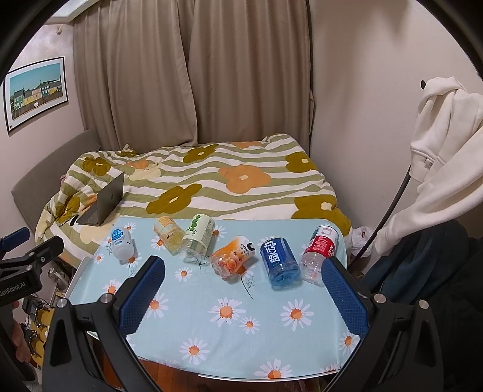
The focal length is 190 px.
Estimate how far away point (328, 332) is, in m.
0.260
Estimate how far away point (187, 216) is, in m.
0.781
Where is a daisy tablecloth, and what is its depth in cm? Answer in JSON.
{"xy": [229, 314], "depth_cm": 31.4}
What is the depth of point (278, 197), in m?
0.782
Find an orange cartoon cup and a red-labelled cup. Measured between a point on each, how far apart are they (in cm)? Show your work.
Orange cartoon cup: at (234, 255), depth ≈ 36.3 cm
Red-labelled cup: at (320, 252), depth ≈ 34.5 cm
Gap across the image ≈ 17.4 cm
Depth gap = 36.3 − 34.5 = 1.8 cm
Distance = √(gap across the image² + depth gap²) = √(17.4² + 1.8²) = 17.5 cm
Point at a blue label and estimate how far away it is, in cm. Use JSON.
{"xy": [117, 234], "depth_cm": 40.4}
